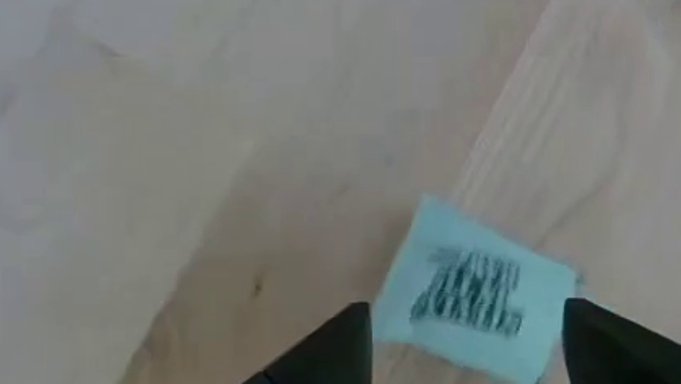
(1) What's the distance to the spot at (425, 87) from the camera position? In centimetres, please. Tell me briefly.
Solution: From the viewpoint of this photo, the spot at (425, 87) is 13.0 centimetres away.
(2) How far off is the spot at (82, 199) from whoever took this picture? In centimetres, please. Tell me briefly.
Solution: Measured from the camera, the spot at (82, 199) is 11.7 centimetres away.
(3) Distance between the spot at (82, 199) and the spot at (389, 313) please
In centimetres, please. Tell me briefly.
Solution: The spot at (389, 313) lies at a distance from the spot at (82, 199) of about 7.0 centimetres.
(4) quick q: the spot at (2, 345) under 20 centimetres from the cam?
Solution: yes
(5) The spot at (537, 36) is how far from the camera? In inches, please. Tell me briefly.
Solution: The spot at (537, 36) appears at a camera distance of 5.3 inches.
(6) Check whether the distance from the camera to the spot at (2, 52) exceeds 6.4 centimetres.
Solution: yes
